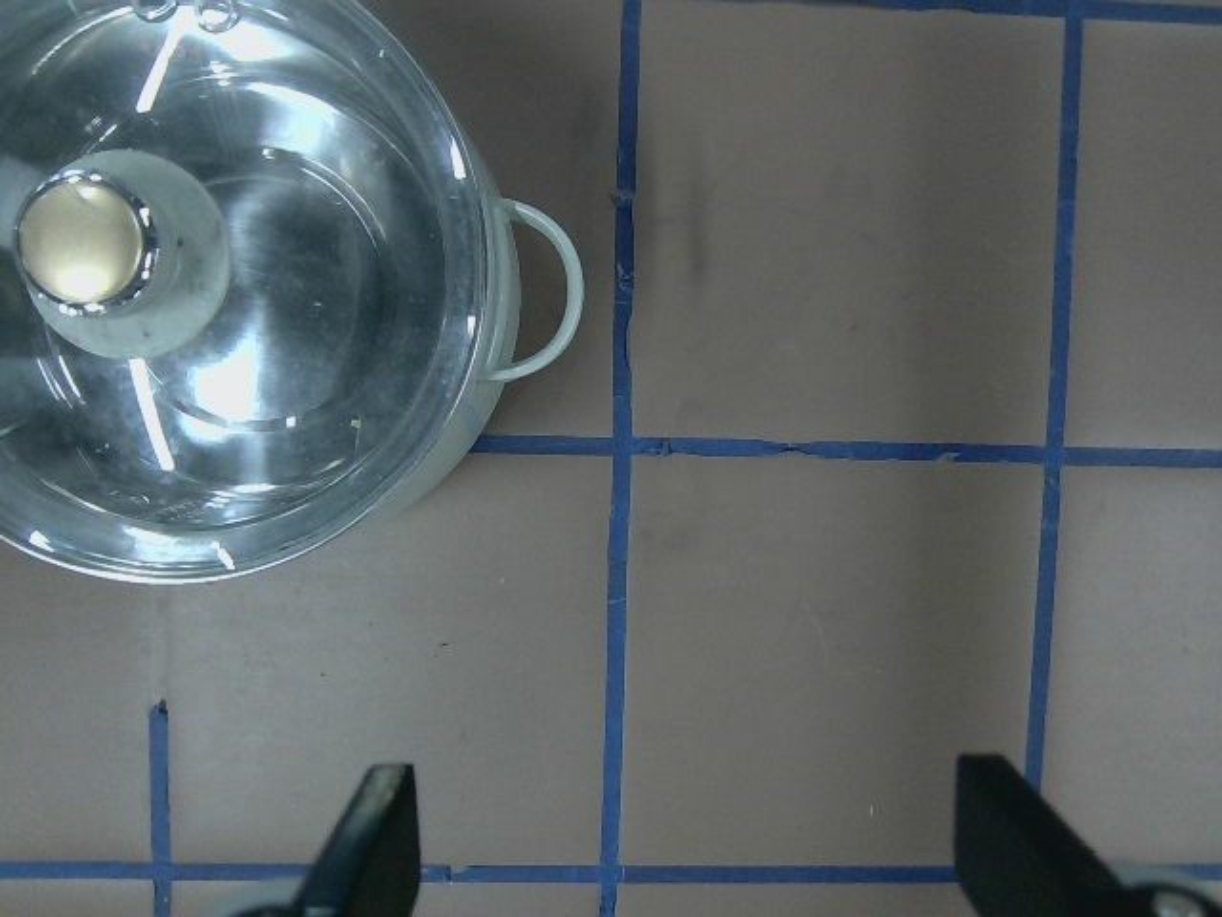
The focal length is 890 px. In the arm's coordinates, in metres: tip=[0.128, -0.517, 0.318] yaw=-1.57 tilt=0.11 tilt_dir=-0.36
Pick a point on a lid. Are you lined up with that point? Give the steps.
Lid: pixel (243, 214)
Going straight down, the gripper lands at: (617, 562)
Error right in the picture ≈ -0.169 m
Error up in the picture ≈ 0.172 m
Picture right, in the arm's axes = (cos(yaw), sin(yaw)) = (cos(-1.57), sin(-1.57)) = (0.001, -1.000)
Picture up, in the arm's axes = (-sin(yaw), cos(yaw)) = (1.000, 0.001)
Move = error right × picture right + error up × picture up = -0.169 × (0.001, -1.000) + 0.172 × (1.000, 0.001) = (0.172, 0.169) m
New position = tip + move = (0.128, -0.517) + (0.172, 0.169) = (0.300, -0.348) m
Distance to move = √(0.172² + 0.169²) = 0.241 m
Lined up (within 0.02 m)? 0.241 ≥ 0.02, so no
